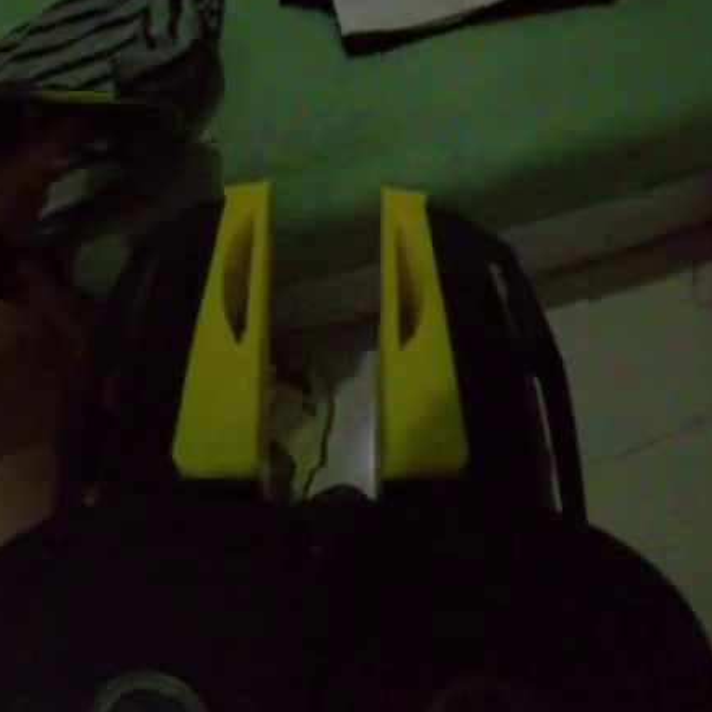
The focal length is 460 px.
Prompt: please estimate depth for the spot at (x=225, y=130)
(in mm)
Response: 339

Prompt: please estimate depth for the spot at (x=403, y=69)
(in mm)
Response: 314

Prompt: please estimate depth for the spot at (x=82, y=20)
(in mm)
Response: 410

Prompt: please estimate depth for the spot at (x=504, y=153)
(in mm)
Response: 306

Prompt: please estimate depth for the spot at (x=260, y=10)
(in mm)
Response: 367

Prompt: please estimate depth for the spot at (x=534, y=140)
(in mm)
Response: 299

